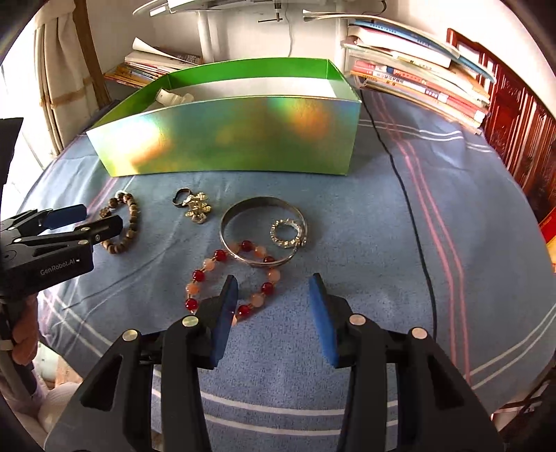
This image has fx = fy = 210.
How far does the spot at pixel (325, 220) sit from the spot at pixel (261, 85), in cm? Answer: ~25.7 cm
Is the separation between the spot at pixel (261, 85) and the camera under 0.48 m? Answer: Yes
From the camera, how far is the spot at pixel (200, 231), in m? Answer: ~0.156 m
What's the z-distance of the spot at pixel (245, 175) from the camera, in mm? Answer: ~190 mm
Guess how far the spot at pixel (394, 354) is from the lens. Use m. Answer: ~0.061 m
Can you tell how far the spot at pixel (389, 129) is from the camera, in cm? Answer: ~23.9 cm
